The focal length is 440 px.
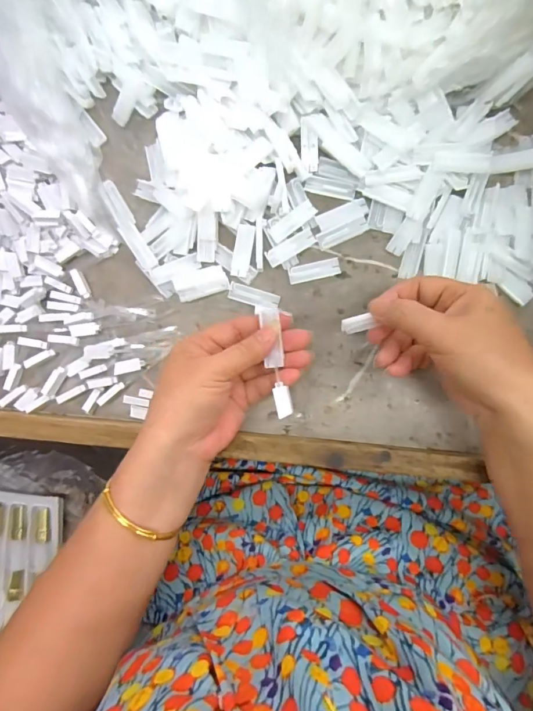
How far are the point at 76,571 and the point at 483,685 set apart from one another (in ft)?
0.835

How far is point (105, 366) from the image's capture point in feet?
1.187

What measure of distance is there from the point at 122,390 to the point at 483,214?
1.051ft

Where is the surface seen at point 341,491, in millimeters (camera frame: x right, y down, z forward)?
(68, 123, 395)

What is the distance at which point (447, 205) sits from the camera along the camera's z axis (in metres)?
0.344

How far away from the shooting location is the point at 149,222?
1.205ft

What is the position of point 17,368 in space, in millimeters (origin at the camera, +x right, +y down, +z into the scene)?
(-213, 11, 373)

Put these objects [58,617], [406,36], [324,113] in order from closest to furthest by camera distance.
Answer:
1. [58,617]
2. [406,36]
3. [324,113]

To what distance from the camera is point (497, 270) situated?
0.334m

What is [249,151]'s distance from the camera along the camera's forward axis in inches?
13.55

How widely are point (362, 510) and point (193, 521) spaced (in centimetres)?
15.1

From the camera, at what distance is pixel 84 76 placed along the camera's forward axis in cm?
36.4

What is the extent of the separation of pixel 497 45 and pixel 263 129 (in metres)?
0.173

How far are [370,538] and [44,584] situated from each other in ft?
0.795

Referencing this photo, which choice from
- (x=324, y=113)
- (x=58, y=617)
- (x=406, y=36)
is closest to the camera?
(x=58, y=617)

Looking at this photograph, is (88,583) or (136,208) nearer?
(88,583)

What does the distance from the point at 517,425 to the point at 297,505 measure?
206mm

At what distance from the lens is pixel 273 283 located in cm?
36.2

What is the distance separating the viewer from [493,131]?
33.3cm

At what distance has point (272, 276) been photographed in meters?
0.362

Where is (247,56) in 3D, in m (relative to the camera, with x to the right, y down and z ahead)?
(-0.014, -0.228, 0.332)

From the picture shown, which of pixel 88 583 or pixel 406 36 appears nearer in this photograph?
pixel 88 583

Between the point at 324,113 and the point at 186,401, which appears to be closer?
the point at 186,401
